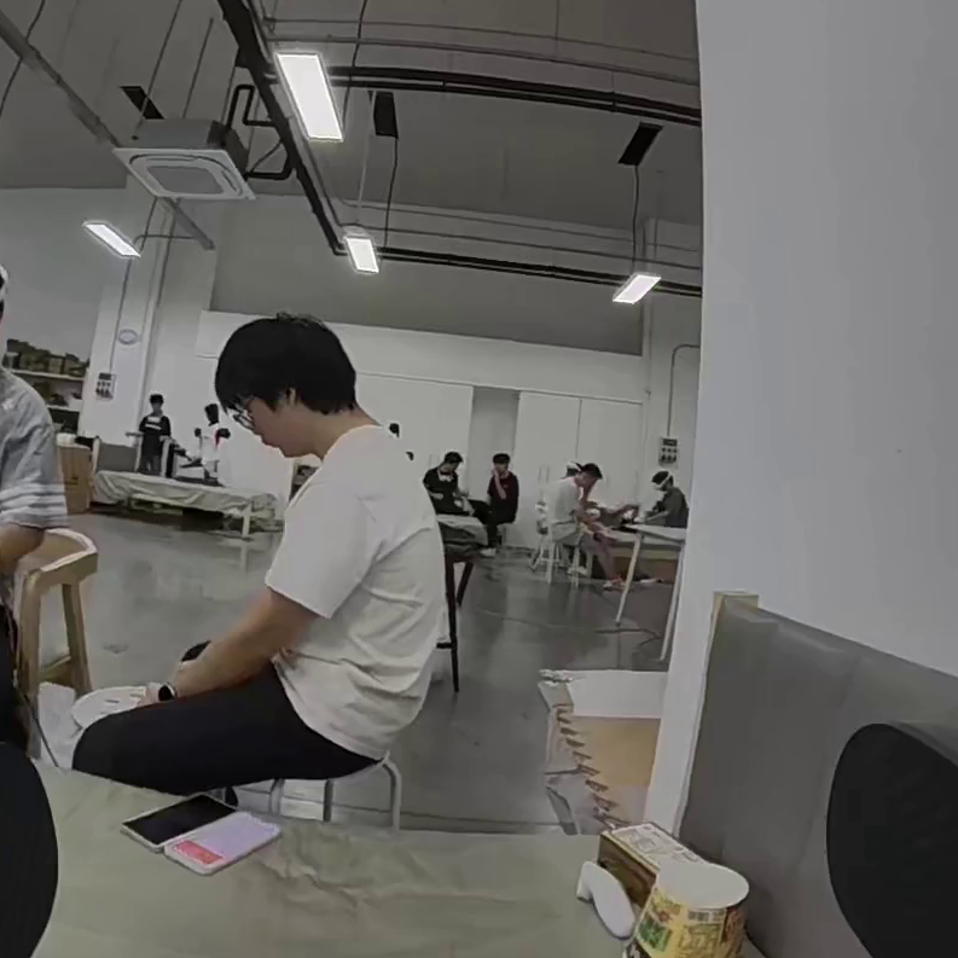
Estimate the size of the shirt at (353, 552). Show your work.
Actual size ≈ 54.0 cm
Edges: (347, 432), (365, 756)
Apparent size = √((365 − 347)² + (756 − 432)²) = 324 px
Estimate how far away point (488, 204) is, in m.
9.578
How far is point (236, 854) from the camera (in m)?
0.719
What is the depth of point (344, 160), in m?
8.869
